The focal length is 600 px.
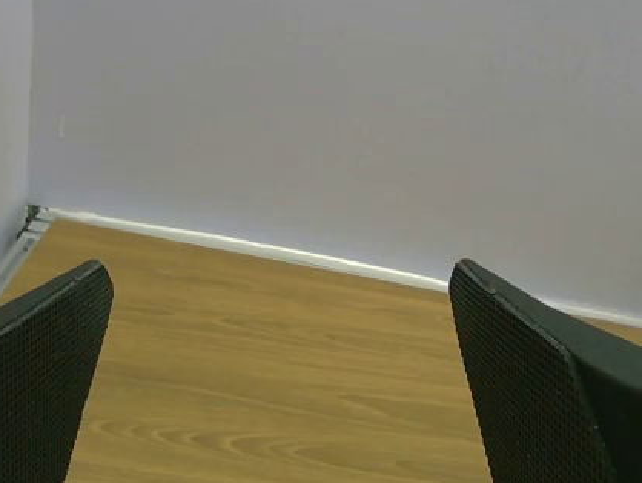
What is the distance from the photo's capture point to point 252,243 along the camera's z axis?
0.83m

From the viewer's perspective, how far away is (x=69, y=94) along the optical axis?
723 mm

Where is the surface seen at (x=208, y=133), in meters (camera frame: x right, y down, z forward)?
(-0.144, -0.138, 0.754)

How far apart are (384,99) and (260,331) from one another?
12.50 inches

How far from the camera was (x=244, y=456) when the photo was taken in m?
0.53

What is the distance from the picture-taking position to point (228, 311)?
2.266 ft

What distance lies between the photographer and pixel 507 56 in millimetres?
713

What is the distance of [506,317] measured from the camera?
0.11 meters

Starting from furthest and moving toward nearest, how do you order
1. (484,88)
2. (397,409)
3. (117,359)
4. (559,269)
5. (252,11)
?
1. (559,269)
2. (484,88)
3. (252,11)
4. (397,409)
5. (117,359)

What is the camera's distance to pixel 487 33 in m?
0.70

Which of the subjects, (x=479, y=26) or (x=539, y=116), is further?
(x=539, y=116)

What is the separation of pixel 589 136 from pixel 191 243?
0.54 m

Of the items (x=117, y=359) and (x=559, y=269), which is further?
(x=559, y=269)

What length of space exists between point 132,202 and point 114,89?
15.6cm

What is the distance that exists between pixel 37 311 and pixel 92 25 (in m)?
0.67

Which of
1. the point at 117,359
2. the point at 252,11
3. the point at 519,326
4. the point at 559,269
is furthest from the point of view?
the point at 559,269

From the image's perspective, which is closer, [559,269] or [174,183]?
[174,183]

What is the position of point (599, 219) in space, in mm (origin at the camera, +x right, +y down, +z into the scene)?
(385, -32, 839)

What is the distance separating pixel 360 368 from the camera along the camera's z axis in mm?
665

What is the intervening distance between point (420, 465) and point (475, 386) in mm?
473

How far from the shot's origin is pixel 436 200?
81.5 cm

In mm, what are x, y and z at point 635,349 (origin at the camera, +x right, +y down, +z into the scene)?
(48, 16, 93)

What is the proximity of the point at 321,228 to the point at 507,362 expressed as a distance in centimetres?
72.1
